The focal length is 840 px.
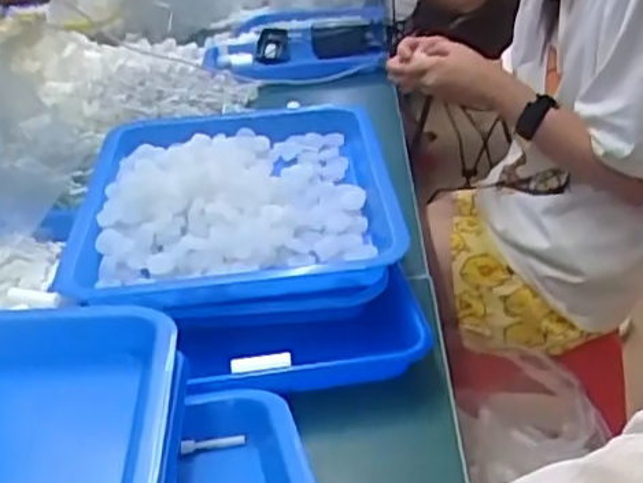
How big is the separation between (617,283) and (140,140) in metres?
0.70

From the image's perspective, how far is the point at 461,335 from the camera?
48.01 inches

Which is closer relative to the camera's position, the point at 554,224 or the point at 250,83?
the point at 554,224

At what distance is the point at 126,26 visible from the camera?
2.00 metres

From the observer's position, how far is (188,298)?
60.0 centimetres

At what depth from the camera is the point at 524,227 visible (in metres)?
1.17

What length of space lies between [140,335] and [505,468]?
0.81 metres

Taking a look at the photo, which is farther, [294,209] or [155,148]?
[155,148]

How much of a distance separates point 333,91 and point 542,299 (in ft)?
1.58

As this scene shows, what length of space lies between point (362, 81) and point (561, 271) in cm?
50.2

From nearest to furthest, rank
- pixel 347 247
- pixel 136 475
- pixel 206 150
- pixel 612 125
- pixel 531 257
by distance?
pixel 136 475 → pixel 347 247 → pixel 206 150 → pixel 612 125 → pixel 531 257

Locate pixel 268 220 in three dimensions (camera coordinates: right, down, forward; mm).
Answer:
(-44, -18, 693)

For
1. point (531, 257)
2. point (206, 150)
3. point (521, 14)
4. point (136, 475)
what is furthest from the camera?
point (521, 14)

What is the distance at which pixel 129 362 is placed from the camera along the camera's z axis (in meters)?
0.52

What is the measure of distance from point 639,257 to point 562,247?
10.7 cm

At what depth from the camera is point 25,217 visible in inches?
33.42

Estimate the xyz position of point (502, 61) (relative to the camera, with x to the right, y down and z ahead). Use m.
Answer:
(0.298, -0.297, 1.374)

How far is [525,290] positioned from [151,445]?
0.76 meters

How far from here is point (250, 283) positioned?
602mm

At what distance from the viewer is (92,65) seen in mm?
1305

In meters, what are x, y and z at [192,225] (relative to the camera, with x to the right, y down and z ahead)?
(-0.105, -0.013, 0.683)

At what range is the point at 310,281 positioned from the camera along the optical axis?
607 millimetres

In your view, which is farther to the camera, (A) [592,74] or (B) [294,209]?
(A) [592,74]
